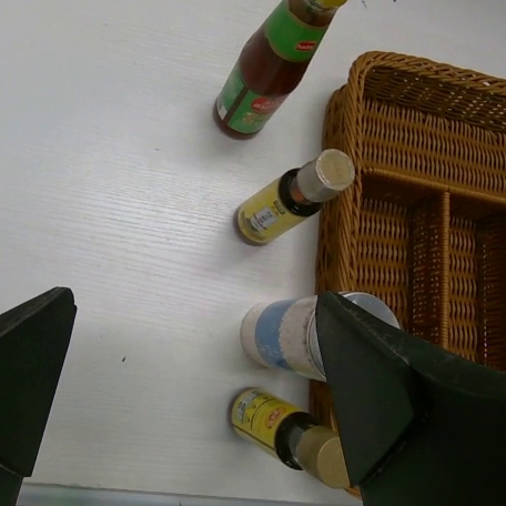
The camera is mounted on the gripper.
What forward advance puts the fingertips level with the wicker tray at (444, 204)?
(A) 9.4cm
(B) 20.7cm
(B)
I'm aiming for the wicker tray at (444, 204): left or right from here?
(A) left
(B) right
(B)
